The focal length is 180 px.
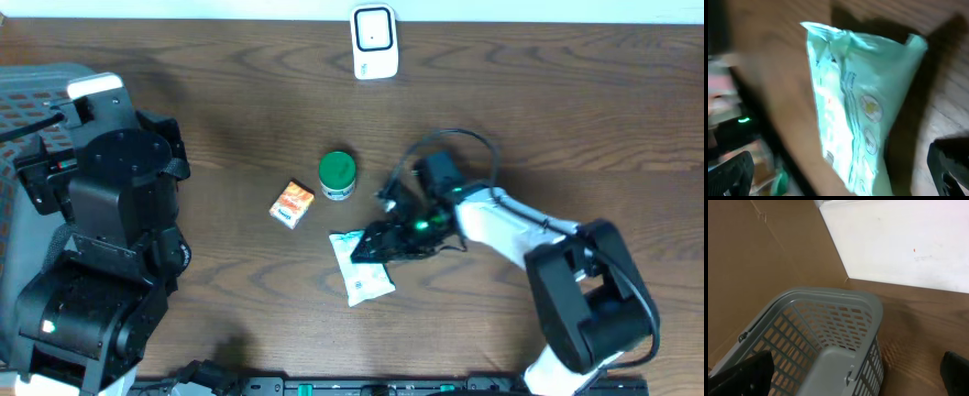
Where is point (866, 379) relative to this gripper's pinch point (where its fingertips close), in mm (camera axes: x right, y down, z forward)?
(45, 117, 226)

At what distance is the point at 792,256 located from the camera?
2.056ft

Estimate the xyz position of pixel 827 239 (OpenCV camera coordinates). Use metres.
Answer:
(-0.042, -0.242, 0.739)

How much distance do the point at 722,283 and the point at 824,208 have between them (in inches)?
16.95

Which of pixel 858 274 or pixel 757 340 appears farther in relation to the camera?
pixel 858 274

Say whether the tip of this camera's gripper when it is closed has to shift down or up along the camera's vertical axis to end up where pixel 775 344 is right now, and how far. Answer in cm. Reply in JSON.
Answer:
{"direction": "down", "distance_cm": 8.3}

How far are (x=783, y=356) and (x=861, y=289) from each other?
1.490 feet

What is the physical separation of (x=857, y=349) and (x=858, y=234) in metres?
0.421

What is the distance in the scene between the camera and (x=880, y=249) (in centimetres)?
66.1

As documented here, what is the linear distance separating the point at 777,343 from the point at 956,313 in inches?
21.81

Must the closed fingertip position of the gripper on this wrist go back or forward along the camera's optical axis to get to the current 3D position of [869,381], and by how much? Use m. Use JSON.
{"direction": "forward", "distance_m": 0.247}

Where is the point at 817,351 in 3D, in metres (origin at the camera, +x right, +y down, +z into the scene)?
(-0.068, 0.177, 0.593)

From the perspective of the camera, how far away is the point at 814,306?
460 millimetres

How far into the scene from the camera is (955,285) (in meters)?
0.585

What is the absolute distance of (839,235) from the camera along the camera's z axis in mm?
725

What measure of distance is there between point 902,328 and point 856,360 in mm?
371

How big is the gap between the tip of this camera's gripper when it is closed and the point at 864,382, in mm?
252

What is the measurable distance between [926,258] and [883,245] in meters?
0.159

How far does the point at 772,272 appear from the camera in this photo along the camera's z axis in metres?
0.579

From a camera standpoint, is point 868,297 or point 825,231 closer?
point 868,297

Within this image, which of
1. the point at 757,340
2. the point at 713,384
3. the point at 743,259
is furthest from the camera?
the point at 743,259

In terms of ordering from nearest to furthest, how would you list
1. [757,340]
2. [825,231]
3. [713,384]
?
[713,384] < [757,340] < [825,231]

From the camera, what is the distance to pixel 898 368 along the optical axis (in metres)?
0.497

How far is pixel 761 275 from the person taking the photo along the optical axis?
0.555m

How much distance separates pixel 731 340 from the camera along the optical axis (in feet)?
1.712

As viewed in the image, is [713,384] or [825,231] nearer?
[713,384]

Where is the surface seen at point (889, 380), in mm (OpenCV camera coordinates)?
(145, 234, 484)
